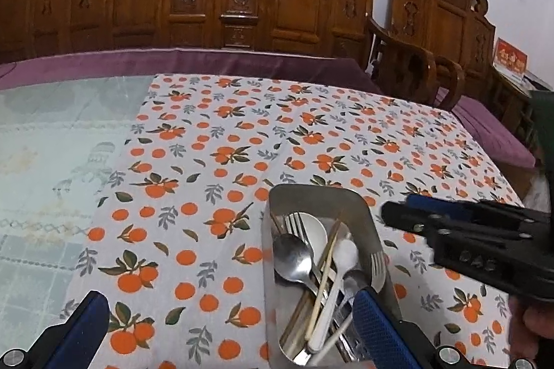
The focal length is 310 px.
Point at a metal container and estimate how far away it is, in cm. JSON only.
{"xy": [328, 203], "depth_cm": 36.9}
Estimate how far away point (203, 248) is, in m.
0.350
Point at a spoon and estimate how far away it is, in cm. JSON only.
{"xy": [292, 253], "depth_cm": 30.2}
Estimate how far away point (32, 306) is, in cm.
27.9
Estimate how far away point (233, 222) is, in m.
0.380
